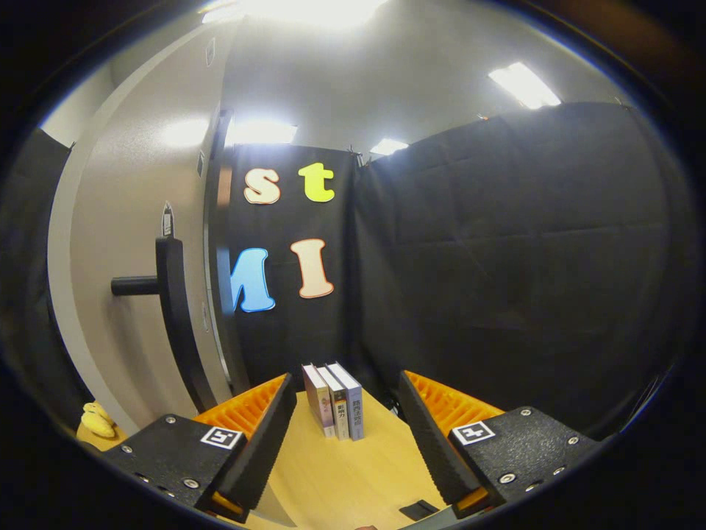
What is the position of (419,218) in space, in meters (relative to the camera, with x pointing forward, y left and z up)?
(0.952, -0.274, 0.222)

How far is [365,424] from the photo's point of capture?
56.8cm

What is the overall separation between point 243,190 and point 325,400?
3.553ft

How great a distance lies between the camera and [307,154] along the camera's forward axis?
3.985 feet

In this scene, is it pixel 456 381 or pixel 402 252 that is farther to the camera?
pixel 402 252

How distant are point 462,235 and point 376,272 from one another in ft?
1.508

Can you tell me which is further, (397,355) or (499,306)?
(397,355)

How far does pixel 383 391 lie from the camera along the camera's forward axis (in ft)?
3.362

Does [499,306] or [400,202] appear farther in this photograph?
[400,202]

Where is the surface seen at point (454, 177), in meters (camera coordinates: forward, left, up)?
(0.807, -0.387, 0.384)

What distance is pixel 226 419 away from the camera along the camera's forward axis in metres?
0.077

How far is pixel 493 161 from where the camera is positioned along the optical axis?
0.669 metres

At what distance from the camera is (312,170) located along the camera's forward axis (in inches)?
47.61

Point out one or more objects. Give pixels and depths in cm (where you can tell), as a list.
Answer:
- table (343,478)
- books (337,399): 46.8 cm
- cabinet door (129,221)

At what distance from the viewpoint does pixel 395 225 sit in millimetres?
1056

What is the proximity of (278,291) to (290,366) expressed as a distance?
417 mm

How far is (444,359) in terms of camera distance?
2.687 feet

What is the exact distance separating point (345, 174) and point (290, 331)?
1003 mm
